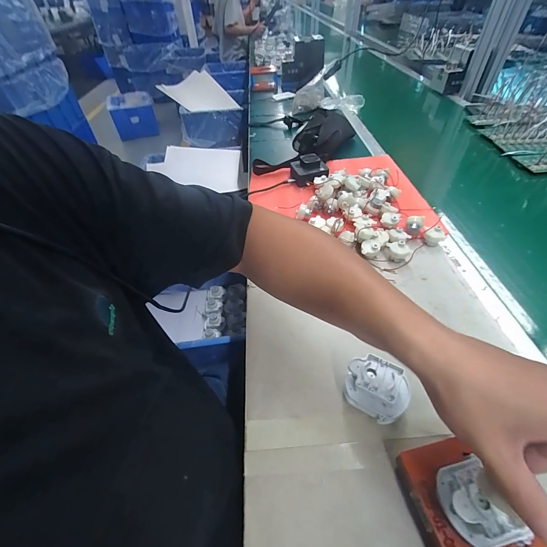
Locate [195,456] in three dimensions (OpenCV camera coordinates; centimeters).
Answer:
(-8.0, 18.8, 29.3)

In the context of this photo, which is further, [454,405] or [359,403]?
[359,403]

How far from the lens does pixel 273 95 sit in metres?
1.246

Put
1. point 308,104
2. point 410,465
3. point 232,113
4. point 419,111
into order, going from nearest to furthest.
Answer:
point 410,465, point 308,104, point 419,111, point 232,113

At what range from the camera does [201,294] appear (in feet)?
3.375

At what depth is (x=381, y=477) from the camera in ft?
0.954

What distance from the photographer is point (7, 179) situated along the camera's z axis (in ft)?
0.590

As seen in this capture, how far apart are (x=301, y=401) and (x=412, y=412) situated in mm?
127

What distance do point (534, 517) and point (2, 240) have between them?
37.0 centimetres

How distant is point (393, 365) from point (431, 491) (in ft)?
0.372

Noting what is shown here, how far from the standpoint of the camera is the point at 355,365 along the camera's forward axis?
0.324 metres

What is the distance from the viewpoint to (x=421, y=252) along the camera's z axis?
50.9cm

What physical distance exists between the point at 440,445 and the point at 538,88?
1068 mm

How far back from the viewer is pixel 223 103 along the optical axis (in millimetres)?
1809

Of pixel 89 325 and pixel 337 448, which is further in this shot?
pixel 337 448

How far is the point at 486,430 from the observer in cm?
18.8

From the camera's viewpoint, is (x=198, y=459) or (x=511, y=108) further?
(x=511, y=108)

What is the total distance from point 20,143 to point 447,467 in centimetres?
42.9

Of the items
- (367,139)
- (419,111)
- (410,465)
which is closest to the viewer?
(410,465)

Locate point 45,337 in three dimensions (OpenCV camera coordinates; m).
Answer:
(-0.143, 0.040, 0.178)

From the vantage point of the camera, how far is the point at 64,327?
0.625 ft

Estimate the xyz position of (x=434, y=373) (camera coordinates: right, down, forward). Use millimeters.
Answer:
(115, 71, 204)
